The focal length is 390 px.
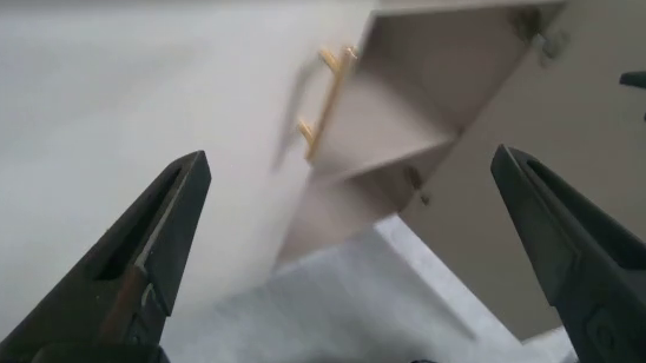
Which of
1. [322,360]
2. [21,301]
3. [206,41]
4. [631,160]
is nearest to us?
[206,41]

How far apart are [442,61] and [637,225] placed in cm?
40.6

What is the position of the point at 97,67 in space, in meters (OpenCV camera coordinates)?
(-0.122, -0.062, 0.210)

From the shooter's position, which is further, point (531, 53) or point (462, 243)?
point (462, 243)

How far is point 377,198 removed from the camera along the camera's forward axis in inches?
36.49

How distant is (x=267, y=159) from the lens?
0.411 metres

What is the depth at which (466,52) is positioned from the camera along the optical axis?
67.7cm

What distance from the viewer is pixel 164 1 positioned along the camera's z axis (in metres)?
0.202

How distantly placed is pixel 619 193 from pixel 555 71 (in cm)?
20.2

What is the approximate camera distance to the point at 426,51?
74.8 centimetres

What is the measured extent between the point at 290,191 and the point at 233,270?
0.227 m

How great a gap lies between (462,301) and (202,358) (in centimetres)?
63.9

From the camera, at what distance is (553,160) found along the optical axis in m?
0.615

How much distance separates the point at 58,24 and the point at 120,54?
0.113 feet

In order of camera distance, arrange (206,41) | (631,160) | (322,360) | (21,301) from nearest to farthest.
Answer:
(206,41), (21,301), (631,160), (322,360)

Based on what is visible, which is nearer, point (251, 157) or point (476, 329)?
point (251, 157)

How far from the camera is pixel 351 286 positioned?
0.924m

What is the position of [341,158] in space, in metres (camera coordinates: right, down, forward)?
(0.030, -0.037, 0.627)

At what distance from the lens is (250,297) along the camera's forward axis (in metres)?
0.839

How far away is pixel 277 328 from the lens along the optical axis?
2.697ft

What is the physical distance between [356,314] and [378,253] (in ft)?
0.561

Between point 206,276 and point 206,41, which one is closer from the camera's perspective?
point 206,41

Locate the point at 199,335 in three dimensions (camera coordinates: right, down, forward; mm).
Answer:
(-243, 304, 770)
